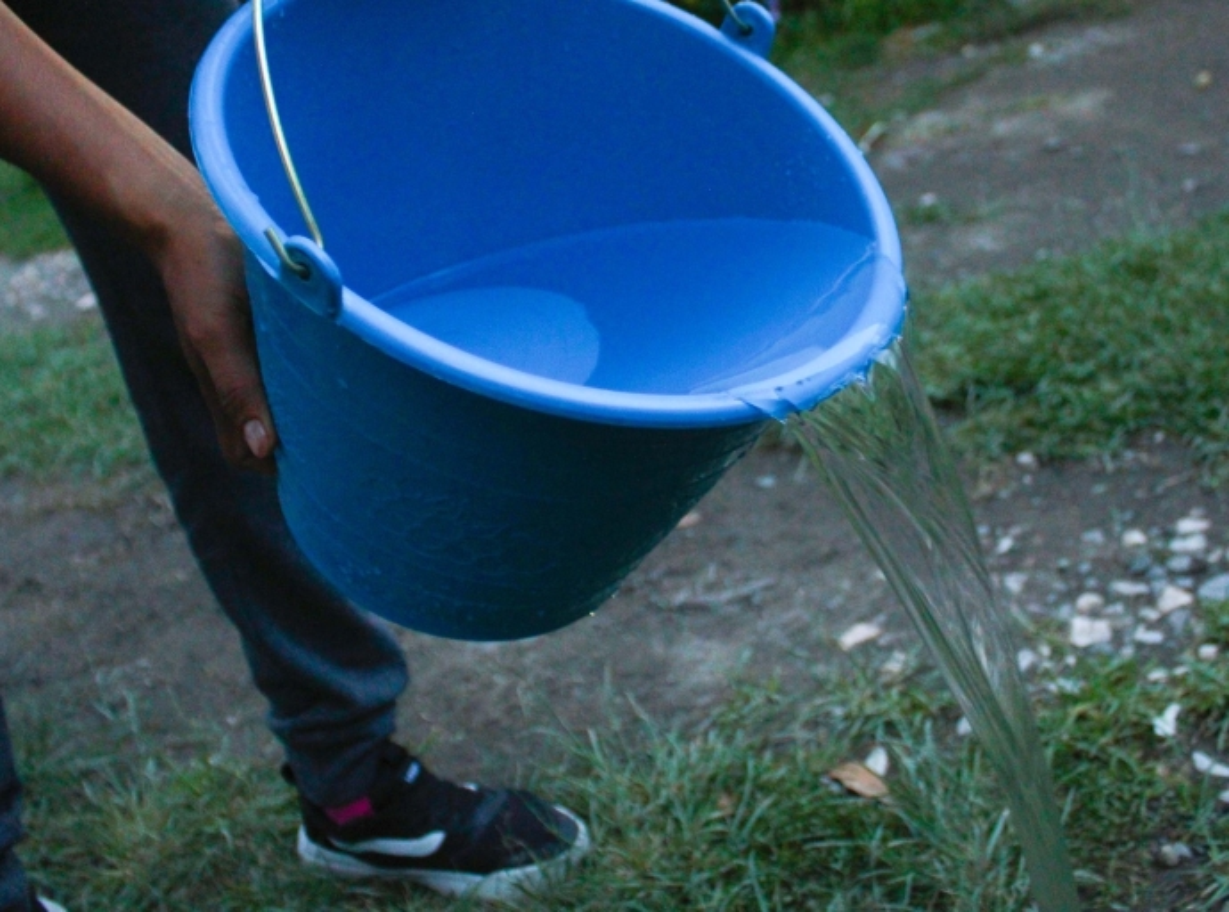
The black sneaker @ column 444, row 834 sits 1853 millimeters from the camera.
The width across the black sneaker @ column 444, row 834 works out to 98 millimeters.
